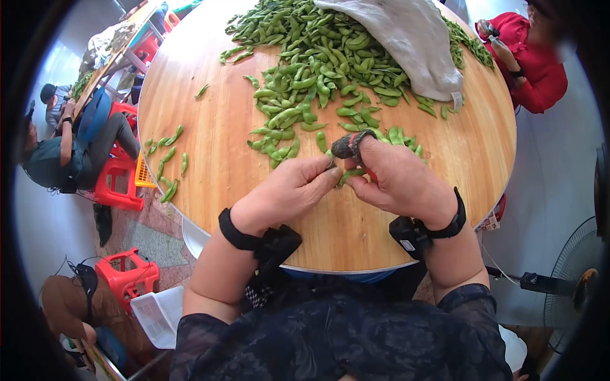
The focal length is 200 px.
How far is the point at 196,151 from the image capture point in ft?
0.990

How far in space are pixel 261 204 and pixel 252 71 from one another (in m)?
0.288

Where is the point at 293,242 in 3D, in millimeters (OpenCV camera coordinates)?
(-24, 65, 248)

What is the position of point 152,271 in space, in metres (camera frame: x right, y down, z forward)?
(-1.128, 0.558, 0.933)

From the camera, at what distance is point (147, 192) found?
1086 millimetres

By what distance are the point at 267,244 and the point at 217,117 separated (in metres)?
0.248

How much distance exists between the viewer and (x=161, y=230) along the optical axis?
1060 millimetres

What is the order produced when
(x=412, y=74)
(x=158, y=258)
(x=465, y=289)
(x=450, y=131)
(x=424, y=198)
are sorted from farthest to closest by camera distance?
(x=158, y=258) → (x=450, y=131) → (x=412, y=74) → (x=465, y=289) → (x=424, y=198)

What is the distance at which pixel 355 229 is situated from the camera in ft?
0.923

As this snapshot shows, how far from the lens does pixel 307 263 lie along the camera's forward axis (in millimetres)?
278

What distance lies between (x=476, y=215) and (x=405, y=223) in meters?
0.208

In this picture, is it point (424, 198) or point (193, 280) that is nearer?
point (424, 198)

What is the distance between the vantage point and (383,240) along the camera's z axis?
27.8 centimetres

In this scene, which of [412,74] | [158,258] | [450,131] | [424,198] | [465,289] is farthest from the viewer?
[158,258]

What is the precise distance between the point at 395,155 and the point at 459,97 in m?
0.292

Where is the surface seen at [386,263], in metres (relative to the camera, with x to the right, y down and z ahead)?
(0.116, 0.111, 0.275)

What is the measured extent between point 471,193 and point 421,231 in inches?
7.65

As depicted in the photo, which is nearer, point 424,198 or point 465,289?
point 424,198

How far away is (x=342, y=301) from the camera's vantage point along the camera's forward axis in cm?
25.2

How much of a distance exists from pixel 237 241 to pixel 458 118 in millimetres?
453

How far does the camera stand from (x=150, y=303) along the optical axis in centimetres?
81.2

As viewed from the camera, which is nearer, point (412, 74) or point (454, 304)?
point (454, 304)

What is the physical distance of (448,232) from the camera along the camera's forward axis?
0.191 meters
